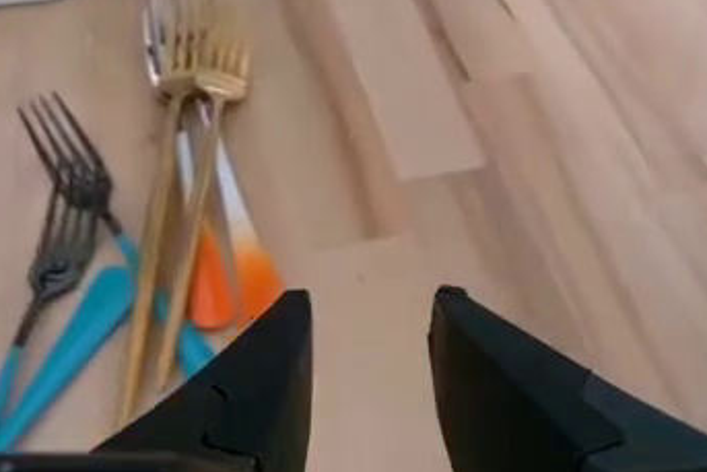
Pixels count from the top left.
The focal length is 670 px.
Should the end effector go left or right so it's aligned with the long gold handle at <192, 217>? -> That's left.
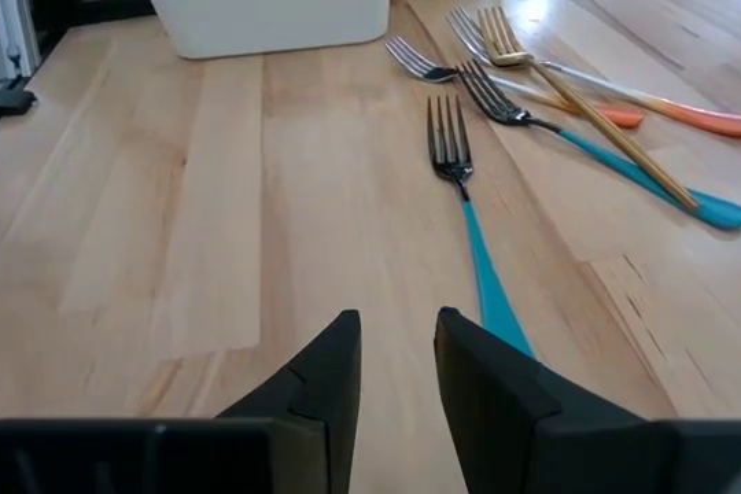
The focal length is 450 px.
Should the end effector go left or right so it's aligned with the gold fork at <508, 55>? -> That's right.
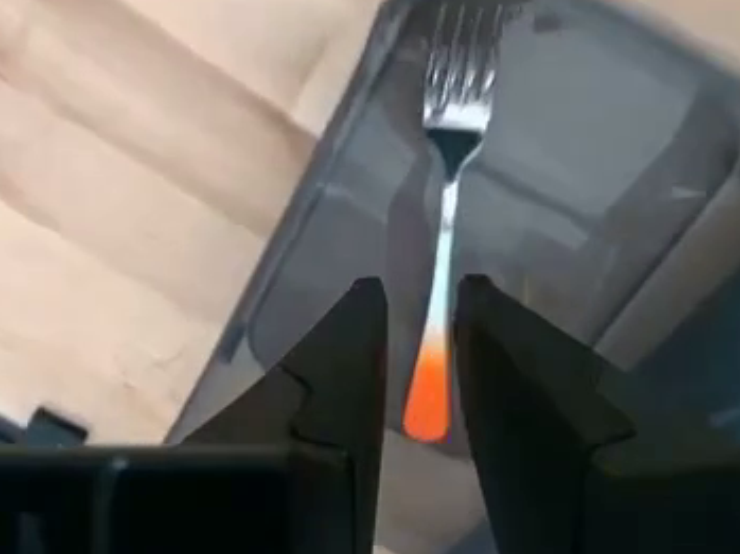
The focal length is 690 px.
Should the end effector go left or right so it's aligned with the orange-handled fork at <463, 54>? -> That's right.
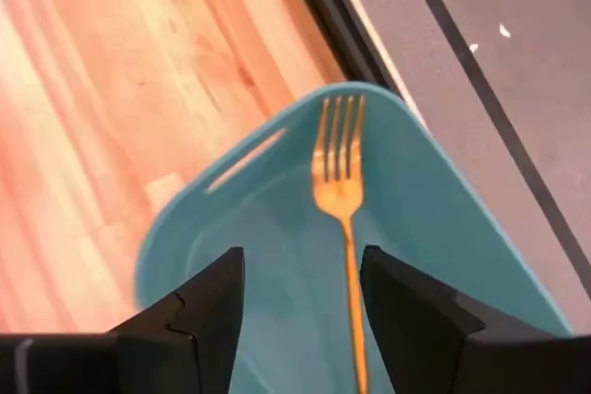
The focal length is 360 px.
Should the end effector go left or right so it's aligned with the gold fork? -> That's right.
